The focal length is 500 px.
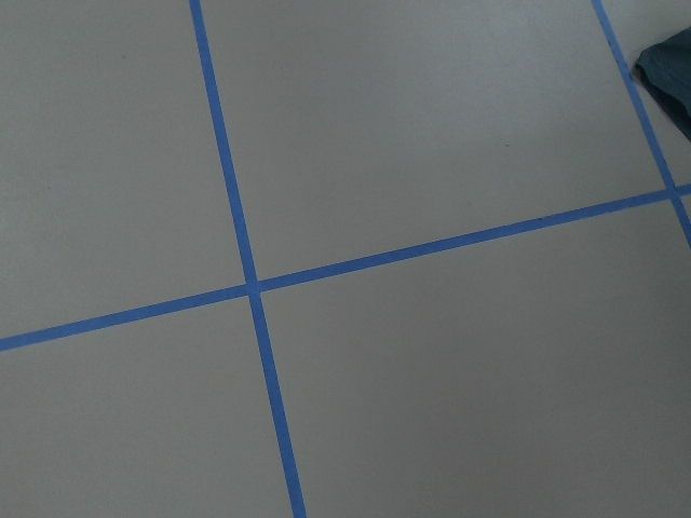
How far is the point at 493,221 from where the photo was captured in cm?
45.6

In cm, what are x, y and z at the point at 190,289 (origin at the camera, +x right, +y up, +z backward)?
(-13.2, -2.4, -42.5)

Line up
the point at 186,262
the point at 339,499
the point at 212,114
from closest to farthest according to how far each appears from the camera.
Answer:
the point at 339,499 < the point at 186,262 < the point at 212,114

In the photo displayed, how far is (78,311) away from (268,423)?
0.599 feet

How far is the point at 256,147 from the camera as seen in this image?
0.457 m

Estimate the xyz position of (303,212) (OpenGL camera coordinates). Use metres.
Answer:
(-0.037, 0.044, -0.446)

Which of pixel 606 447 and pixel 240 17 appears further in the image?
pixel 240 17

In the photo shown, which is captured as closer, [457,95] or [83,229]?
[83,229]

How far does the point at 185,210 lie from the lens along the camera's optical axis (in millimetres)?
440

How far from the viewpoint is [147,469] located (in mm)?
392

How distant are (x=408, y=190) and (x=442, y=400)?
186 millimetres

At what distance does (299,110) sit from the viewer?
18.40 inches

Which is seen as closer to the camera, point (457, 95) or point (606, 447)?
point (606, 447)

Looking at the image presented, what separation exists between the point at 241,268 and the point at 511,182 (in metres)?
0.257

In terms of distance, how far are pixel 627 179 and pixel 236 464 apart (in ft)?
1.418

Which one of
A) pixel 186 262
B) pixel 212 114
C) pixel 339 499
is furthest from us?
pixel 212 114

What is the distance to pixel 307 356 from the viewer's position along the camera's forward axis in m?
0.419

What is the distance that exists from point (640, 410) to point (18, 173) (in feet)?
1.887

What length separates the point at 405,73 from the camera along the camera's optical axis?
19.00 inches

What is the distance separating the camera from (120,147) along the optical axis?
0.448 meters

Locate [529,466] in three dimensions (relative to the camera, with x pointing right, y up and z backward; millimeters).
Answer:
(150, -168, -411)

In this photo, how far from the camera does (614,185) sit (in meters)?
0.471

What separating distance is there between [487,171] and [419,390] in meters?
0.209
